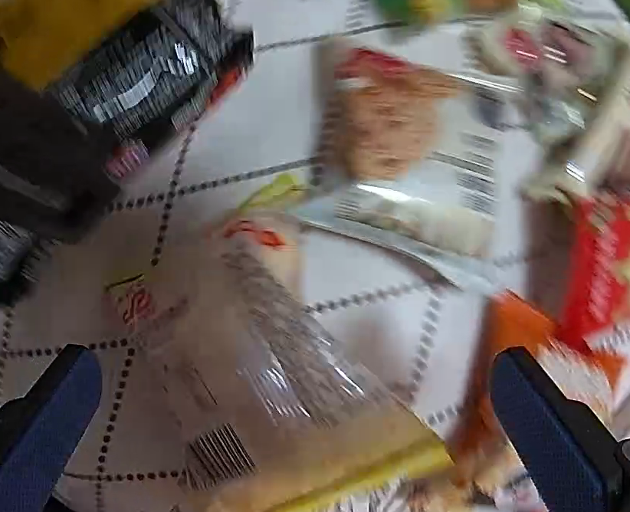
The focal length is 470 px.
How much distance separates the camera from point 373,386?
0.145 m

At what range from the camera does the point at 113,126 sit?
149 millimetres

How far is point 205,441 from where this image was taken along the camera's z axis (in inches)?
5.49

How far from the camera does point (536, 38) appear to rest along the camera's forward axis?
0.569 ft

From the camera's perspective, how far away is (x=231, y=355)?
0.140 m

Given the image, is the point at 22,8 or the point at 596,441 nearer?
the point at 596,441

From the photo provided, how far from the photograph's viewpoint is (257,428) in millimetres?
138

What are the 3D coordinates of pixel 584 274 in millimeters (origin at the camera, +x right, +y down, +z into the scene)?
(105, 9, 163)

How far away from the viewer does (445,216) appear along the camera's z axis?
0.154 meters

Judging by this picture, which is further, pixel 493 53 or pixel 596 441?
pixel 493 53

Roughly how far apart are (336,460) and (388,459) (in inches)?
0.66

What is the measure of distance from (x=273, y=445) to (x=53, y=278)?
0.339 feet

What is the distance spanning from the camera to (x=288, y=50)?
17.6cm

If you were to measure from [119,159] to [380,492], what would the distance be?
0.163 m

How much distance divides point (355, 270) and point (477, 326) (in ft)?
0.187

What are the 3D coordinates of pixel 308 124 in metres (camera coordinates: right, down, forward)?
(-0.002, -0.050, 0.176)

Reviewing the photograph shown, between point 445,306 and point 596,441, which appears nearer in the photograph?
point 596,441
